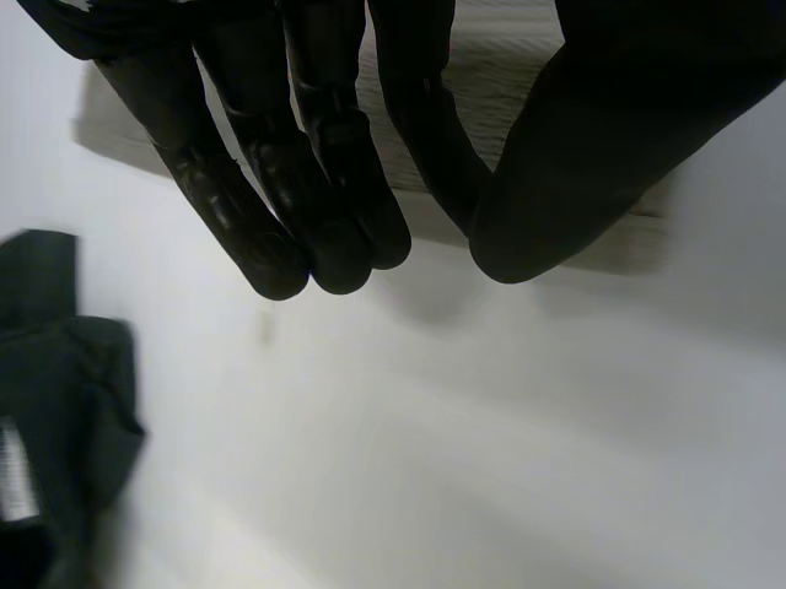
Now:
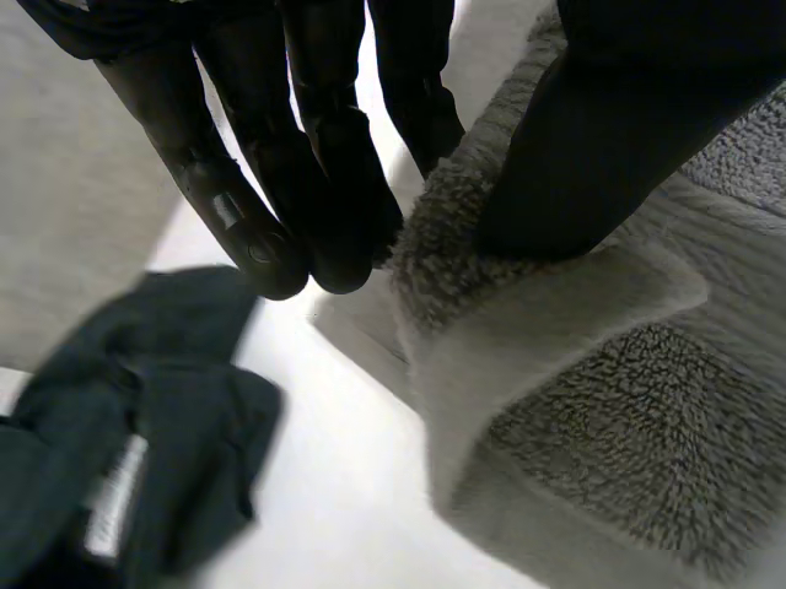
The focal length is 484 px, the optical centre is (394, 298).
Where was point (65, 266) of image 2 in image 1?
out of view
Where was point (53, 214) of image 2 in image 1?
out of view
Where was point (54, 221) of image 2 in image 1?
out of view
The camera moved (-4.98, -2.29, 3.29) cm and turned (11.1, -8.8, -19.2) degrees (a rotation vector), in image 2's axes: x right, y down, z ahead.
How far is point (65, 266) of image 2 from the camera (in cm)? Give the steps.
Match in image 1: out of view, so can't triangulate
Depth ≈ 60.7 cm
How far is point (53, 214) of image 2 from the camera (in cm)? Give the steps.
Match in image 1: out of view, so can't triangulate
Depth ≈ 56.1 cm
